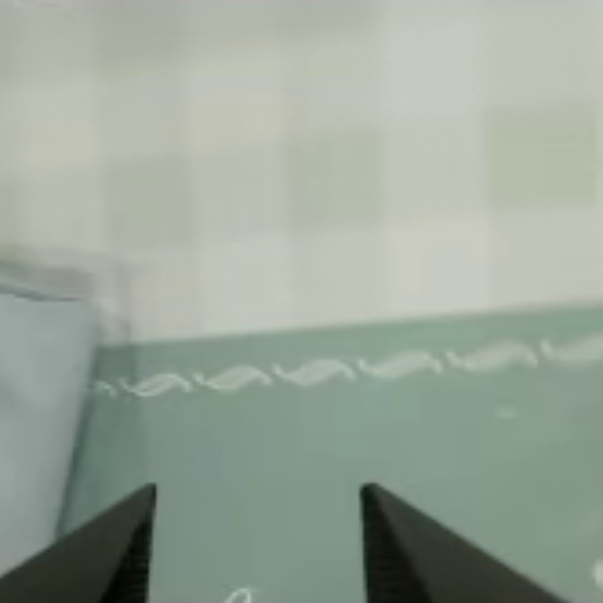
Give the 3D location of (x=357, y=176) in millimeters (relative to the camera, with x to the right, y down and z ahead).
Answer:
(23, -51, 345)

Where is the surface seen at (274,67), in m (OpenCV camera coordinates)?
(-0.012, -0.097, 0.352)

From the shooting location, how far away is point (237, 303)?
1.170ft

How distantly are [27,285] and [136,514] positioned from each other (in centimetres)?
23.3

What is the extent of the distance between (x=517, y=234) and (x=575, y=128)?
4.4 centimetres

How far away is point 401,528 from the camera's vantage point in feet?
0.541

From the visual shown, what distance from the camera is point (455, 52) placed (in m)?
0.335

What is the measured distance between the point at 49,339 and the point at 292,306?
110mm

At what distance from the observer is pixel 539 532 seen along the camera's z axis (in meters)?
0.329

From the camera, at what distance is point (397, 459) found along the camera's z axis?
1.119 feet

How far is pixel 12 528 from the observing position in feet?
1.180

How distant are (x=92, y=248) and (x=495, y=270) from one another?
17.5 centimetres

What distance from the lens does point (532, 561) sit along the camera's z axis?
0.331 m

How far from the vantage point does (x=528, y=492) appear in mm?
329

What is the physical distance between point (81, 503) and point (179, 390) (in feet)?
0.240

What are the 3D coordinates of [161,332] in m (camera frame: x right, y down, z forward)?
(-0.062, 0.014, 0.365)

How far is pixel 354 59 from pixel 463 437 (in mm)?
159

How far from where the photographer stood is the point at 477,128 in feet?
1.097
